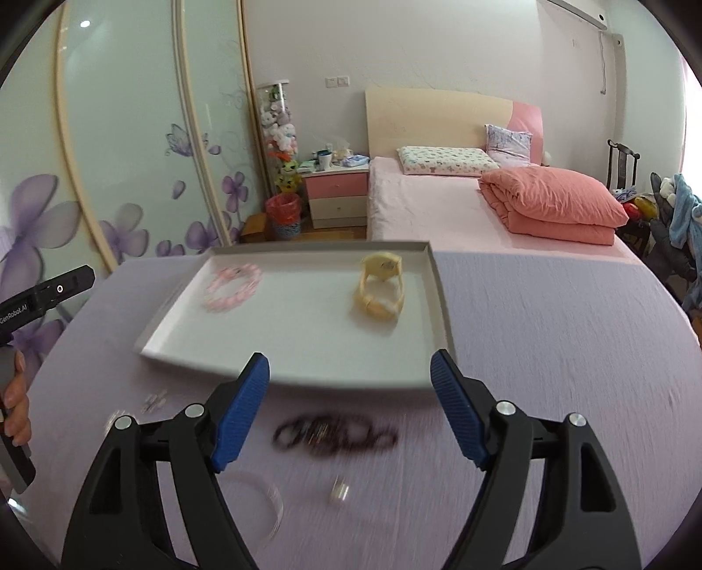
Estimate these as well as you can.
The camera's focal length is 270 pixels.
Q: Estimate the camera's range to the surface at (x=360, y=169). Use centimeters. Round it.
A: approx. 175 cm
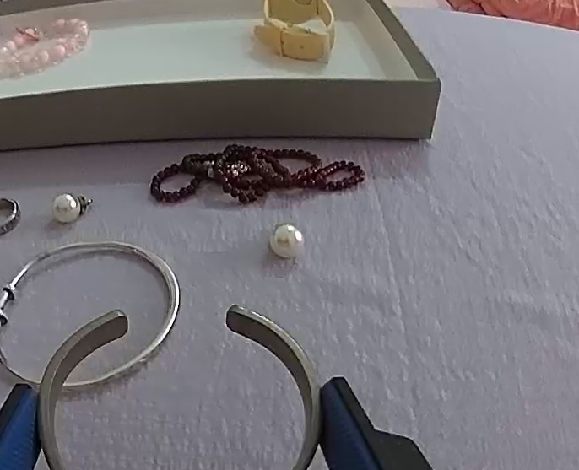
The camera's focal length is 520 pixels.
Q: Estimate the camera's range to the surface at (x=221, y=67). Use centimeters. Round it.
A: approx. 33 cm
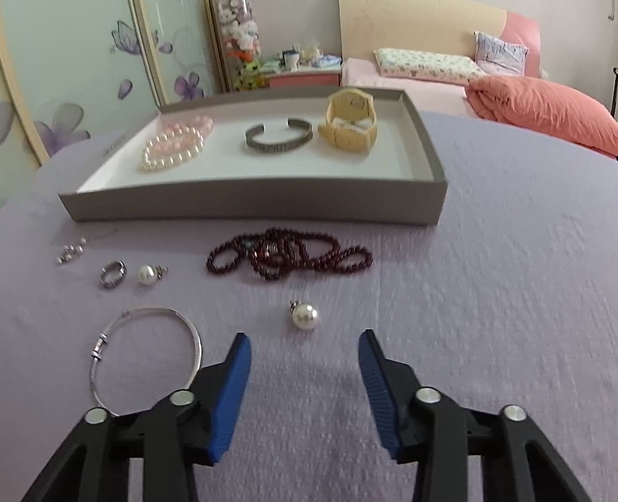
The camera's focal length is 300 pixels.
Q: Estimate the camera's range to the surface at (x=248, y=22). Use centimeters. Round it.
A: approx. 152 cm
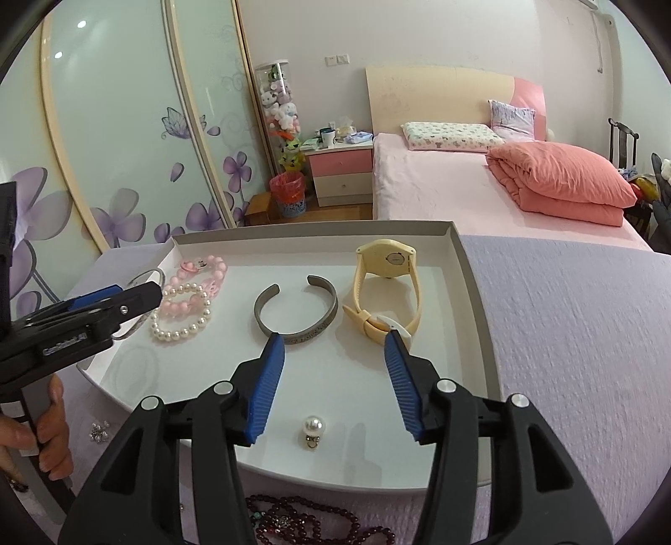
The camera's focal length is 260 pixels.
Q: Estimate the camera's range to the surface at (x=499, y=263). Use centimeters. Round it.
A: approx. 21 cm
